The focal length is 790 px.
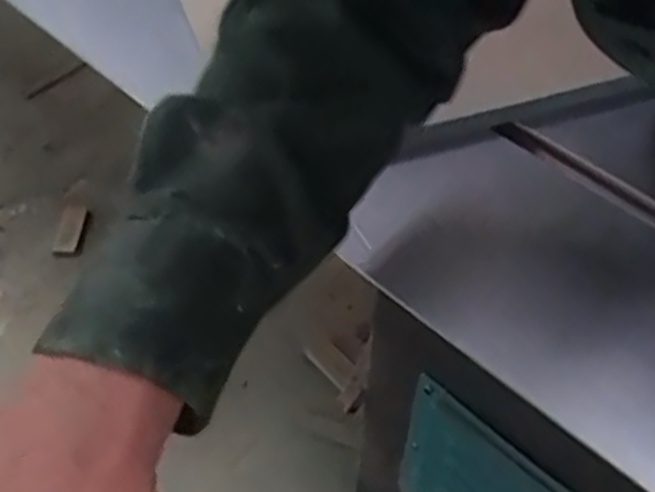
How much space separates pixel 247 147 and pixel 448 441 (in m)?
0.557

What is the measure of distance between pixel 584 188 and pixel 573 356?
0.121 meters

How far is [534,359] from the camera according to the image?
1.446 feet

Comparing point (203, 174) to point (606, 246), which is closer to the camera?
point (203, 174)

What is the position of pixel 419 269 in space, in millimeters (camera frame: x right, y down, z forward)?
(56, 14, 484)

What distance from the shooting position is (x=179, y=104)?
0.321 m

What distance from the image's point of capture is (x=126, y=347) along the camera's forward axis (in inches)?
10.37

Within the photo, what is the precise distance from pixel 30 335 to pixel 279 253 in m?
1.278

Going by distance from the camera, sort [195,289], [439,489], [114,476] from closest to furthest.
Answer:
1. [114,476]
2. [195,289]
3. [439,489]

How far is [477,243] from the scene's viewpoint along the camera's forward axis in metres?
0.493

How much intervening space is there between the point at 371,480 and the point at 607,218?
28.97 inches

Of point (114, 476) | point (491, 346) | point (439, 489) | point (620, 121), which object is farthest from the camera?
point (439, 489)

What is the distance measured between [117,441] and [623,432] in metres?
0.278

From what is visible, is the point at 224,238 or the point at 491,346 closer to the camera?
the point at 224,238

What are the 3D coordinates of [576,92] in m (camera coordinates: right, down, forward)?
(0.175, -0.108, 0.563)

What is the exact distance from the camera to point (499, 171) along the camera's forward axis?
522 millimetres

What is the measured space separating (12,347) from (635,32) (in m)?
1.312

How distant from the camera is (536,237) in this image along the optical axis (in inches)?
19.32

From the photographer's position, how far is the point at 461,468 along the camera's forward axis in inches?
32.06

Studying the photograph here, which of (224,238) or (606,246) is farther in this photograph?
(606,246)

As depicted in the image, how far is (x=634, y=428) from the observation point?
41.8cm

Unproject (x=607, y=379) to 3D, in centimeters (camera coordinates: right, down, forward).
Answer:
(15.2, 7.2, 43.1)

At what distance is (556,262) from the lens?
1.561 feet
